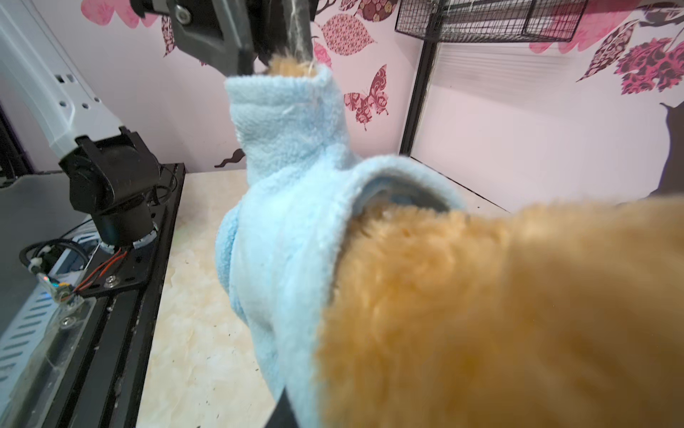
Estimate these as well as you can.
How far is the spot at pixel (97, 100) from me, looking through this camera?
about 29.7 cm
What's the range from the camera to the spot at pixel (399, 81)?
about 78.8 cm
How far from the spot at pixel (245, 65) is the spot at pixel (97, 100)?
about 33.8 cm
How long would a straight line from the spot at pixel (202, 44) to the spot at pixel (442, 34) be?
about 82.0 cm
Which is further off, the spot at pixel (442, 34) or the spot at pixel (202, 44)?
the spot at pixel (442, 34)
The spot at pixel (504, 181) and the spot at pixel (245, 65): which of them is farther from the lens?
the spot at pixel (504, 181)
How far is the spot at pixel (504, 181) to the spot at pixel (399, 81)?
about 42.4 cm
